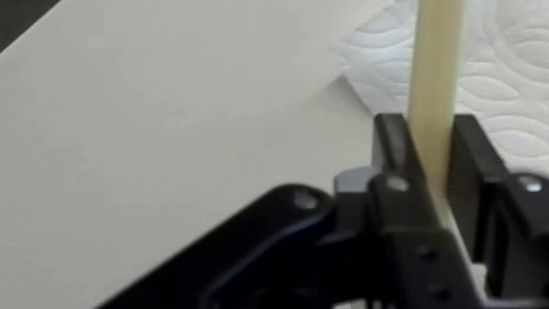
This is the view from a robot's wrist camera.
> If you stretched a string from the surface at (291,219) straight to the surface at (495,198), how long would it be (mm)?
Close to 44 millimeters.
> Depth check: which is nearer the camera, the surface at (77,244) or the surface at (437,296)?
Looks like the surface at (437,296).
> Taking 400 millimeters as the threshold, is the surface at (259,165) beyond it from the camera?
no
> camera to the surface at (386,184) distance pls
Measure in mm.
I'd estimate 128 millimeters.
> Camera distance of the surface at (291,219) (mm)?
115 millimeters, roughly.
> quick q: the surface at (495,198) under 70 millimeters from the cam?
no
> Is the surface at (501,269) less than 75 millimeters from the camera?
no
